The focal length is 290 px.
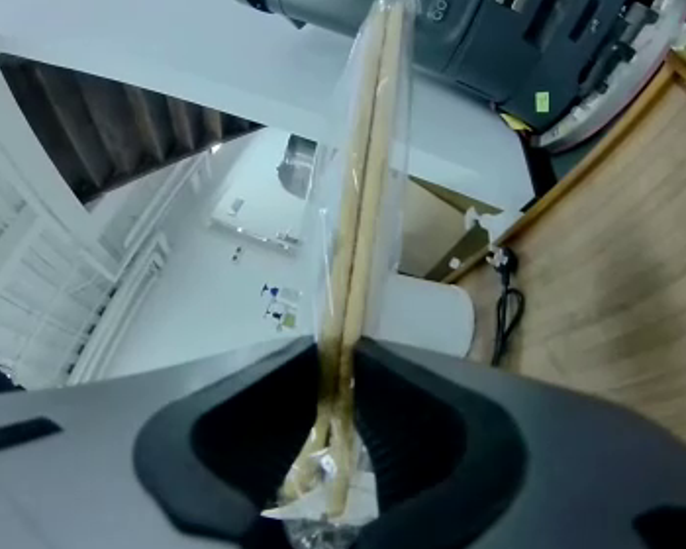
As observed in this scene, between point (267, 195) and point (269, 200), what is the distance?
0.091 m

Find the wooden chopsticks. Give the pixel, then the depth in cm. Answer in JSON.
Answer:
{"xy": [361, 191], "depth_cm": 10.7}

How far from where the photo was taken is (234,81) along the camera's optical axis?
628 mm

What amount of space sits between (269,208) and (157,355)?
209.8 cm

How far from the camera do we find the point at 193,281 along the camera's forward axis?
3152 millimetres

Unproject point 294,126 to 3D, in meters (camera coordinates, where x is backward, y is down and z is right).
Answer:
(-0.695, -0.378, -0.127)

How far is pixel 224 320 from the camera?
3073 millimetres

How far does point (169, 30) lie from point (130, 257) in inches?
100.42

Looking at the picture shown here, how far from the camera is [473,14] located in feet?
1.424

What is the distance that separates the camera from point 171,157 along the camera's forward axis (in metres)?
2.122

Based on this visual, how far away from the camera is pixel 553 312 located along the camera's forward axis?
291 millimetres

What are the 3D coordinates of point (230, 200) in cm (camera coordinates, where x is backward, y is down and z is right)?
(-355.7, -89.4, -144.5)

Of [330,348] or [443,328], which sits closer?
[330,348]

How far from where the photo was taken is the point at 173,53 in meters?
0.620

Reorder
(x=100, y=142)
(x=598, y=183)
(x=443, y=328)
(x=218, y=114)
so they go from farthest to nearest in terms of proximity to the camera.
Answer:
1. (x=218, y=114)
2. (x=100, y=142)
3. (x=443, y=328)
4. (x=598, y=183)

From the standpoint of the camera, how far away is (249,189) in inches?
143.17

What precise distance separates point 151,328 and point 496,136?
3.401 metres

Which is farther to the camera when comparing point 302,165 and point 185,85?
point 302,165
